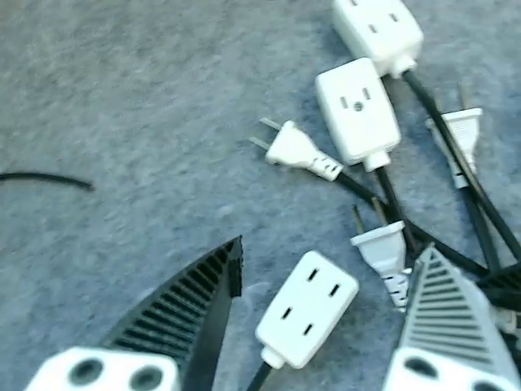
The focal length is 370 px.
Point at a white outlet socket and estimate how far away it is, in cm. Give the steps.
Pixel: (307, 309)
Endpoints: (267, 366), (336, 266)
Size in the image = sqrt((336 - 267)**2 + (366 - 266)**2) = 121 px
Real size ~ 5.7 cm
Distance from the camera = focal length * real size / size in the image = 370 * 5.7 / 121 = 17.4 cm
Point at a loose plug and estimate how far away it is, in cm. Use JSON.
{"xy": [297, 151], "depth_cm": 19.8}
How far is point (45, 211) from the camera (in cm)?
23.2
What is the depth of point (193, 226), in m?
0.21
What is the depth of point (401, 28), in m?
0.19
